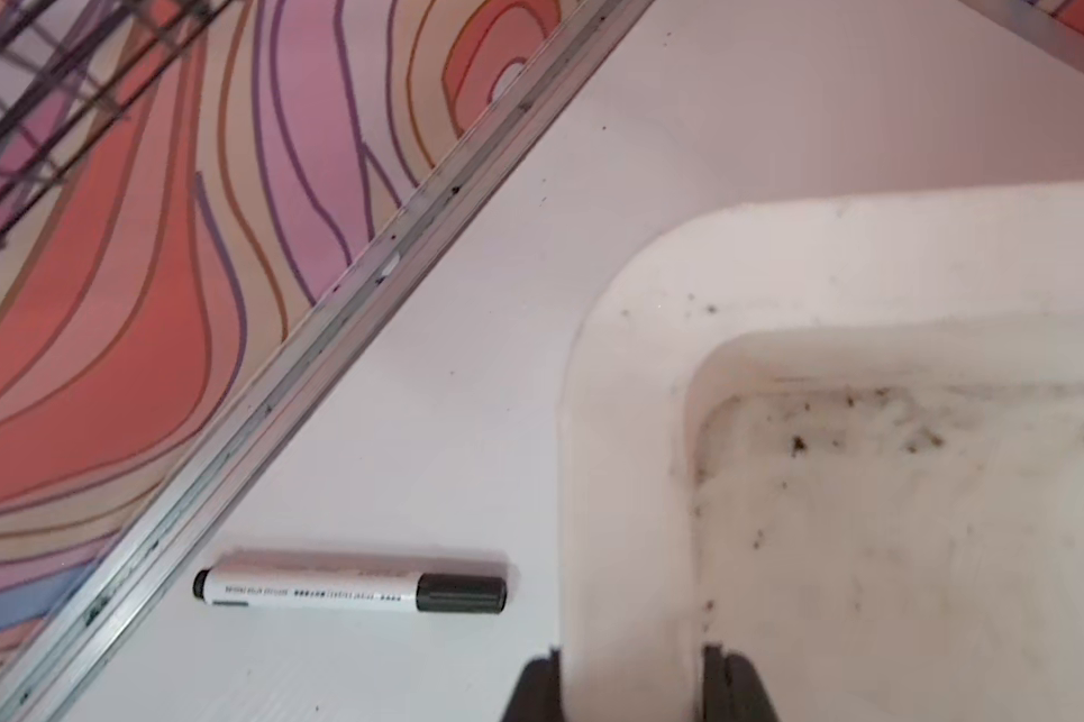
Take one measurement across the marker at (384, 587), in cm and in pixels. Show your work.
Real size ~ 14.4 cm
Edge pixels: (192, 581), (505, 592)
Apparent size = sqrt((505 - 192)**2 + (592 - 581)**2) = 313 px
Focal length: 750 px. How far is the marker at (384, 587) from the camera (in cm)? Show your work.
Distance = focal length * real size / apparent size = 750 * 14.4 / 313 = 34.5 cm
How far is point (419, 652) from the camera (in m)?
0.34
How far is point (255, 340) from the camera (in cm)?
41.9
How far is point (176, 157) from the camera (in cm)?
31.1
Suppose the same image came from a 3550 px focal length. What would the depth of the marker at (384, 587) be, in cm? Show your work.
Distance = focal length * real size / apparent size = 3550 * 14.4 / 313 = 163.3 cm
